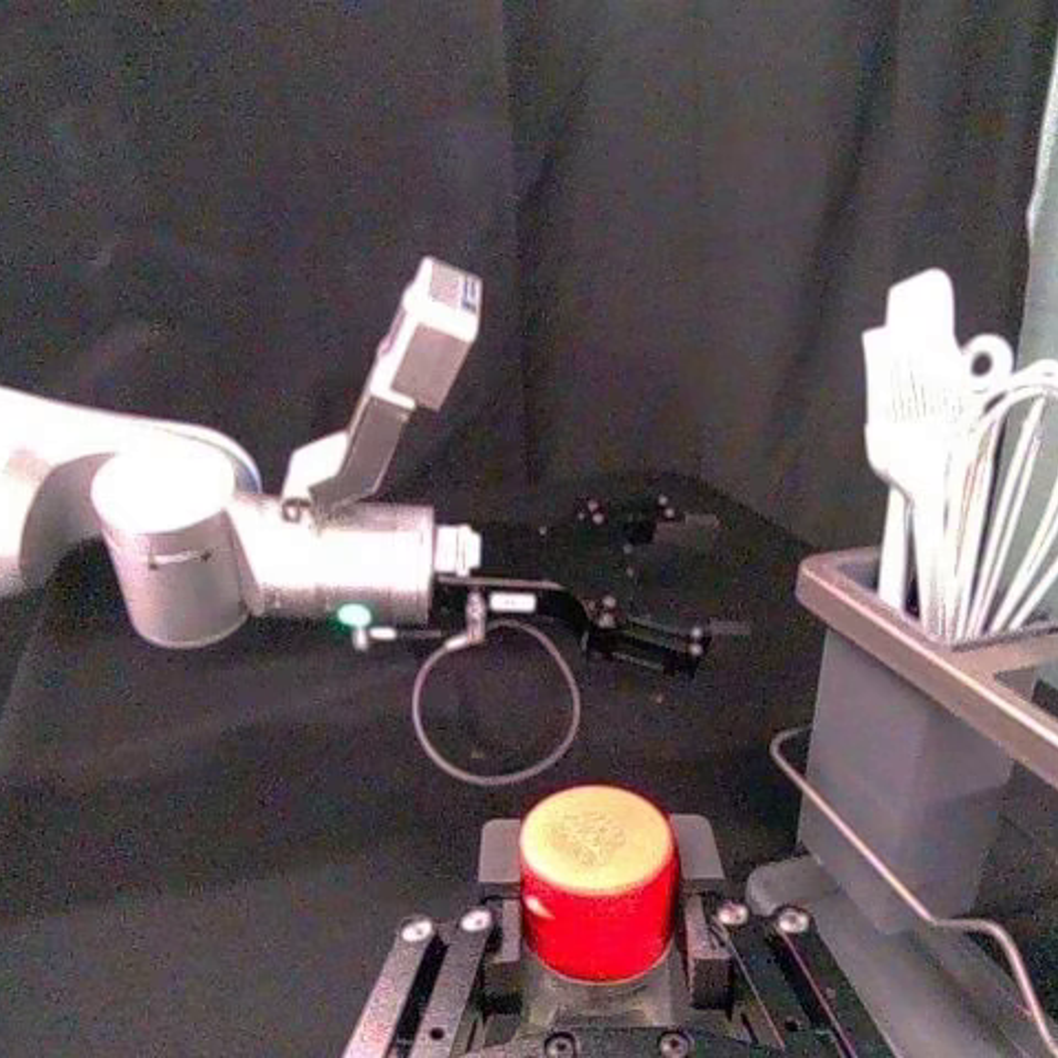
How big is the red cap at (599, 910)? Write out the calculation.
Physical span ≈ 3.0 cm
Endpoints: (599, 787), (599, 979)
Span in pixels = 979 − 787 = 192 px
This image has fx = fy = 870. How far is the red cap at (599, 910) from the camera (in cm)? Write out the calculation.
Depth = focal length × physical span / span in pixels = 870 × 3.0 / 192 = 13.6 cm
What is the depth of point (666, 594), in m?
0.66
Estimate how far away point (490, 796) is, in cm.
43.8
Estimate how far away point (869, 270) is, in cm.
86.1
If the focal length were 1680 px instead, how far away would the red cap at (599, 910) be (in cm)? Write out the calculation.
Depth = focal length × physical span / span in pixels = 1680 × 3.0 / 192 = 26.2 cm
